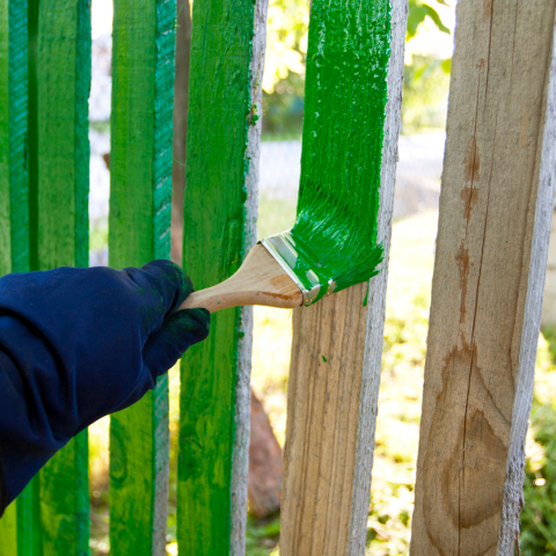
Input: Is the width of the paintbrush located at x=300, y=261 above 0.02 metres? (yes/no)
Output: Yes.
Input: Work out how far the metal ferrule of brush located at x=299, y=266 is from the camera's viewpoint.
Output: Estimated at 24 inches.
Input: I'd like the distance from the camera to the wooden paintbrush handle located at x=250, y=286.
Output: That's 25 inches.
